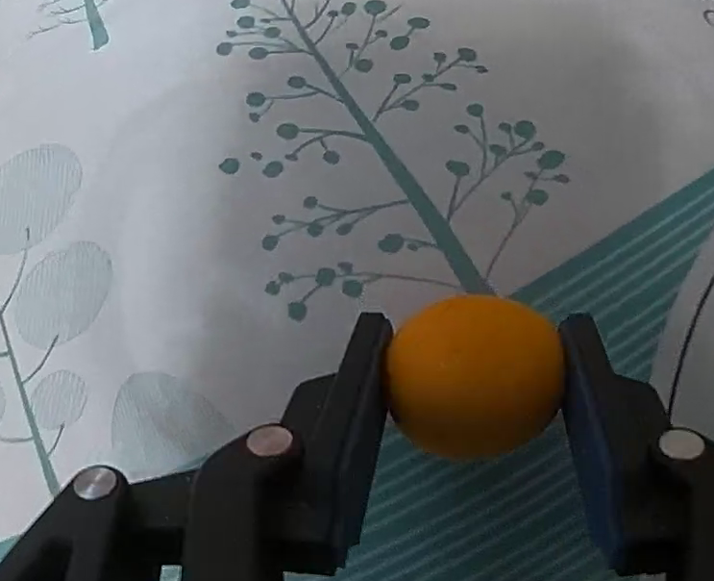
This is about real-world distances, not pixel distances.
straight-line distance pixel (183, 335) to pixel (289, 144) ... 0.058 meters
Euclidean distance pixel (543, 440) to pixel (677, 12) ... 0.140 meters
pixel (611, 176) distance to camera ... 0.145 meters
